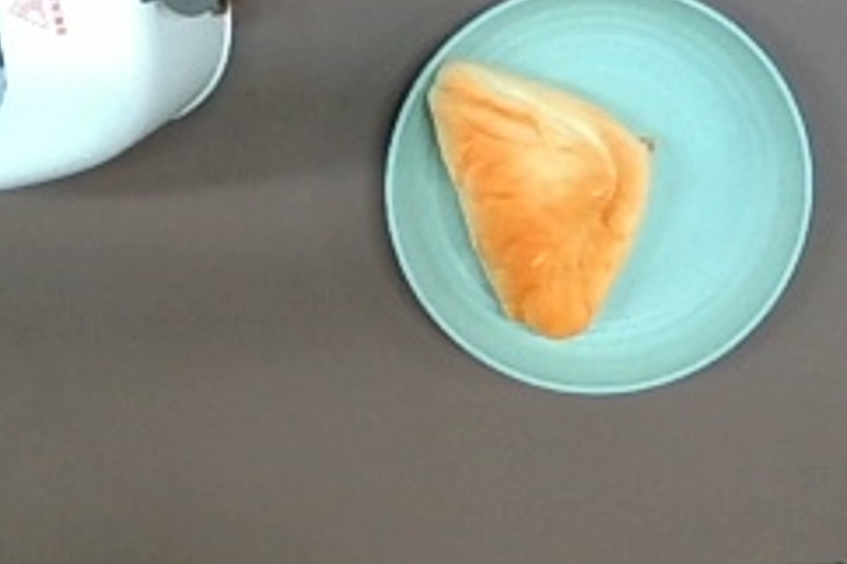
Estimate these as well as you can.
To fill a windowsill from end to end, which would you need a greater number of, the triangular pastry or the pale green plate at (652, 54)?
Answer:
The triangular pastry
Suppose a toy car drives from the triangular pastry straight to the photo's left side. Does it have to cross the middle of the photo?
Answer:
Yes
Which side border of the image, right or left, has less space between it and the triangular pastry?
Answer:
Right
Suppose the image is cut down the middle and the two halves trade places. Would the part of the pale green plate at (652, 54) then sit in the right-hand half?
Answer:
No
